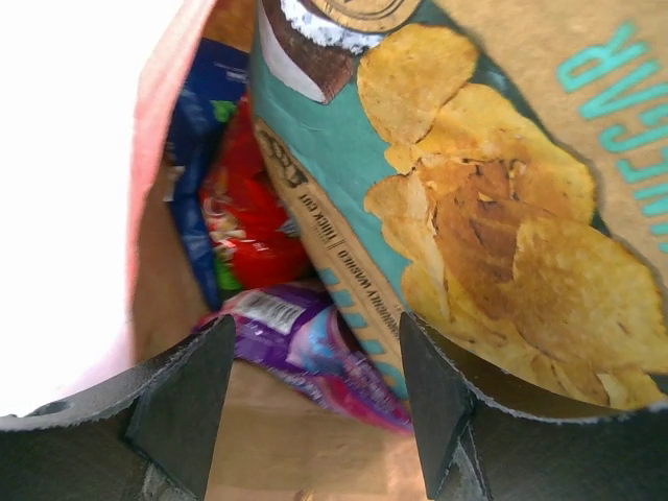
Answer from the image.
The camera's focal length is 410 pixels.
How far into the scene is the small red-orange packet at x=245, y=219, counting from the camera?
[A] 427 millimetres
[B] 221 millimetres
[B]
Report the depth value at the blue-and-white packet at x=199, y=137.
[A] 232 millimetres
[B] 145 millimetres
[A]
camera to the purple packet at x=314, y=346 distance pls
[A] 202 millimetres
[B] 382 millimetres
[A]
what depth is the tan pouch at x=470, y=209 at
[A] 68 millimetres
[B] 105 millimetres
[B]
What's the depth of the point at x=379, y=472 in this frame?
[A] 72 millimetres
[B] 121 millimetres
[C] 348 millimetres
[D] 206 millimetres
[D]
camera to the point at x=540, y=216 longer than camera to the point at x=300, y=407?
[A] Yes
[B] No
[B]
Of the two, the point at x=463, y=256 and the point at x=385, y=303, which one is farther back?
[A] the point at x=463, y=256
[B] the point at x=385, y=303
[B]
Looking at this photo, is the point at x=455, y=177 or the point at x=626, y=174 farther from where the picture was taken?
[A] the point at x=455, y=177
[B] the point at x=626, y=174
[A]
